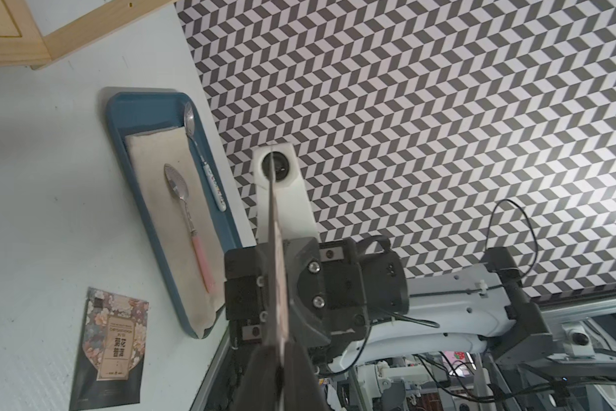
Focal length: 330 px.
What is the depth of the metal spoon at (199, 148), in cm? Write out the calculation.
Physical size ≈ 18.6 cm
Edges: (184, 106), (221, 211)
Size in pixels = sqrt((221 - 184)^2 + (211 - 106)^2) = 111 px
Distance = focal length * physical size / size in pixels = 330 * 18.6 / 111 = 55.3 cm
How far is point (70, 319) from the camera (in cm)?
28.3
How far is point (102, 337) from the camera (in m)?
0.31
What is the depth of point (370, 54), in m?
0.64
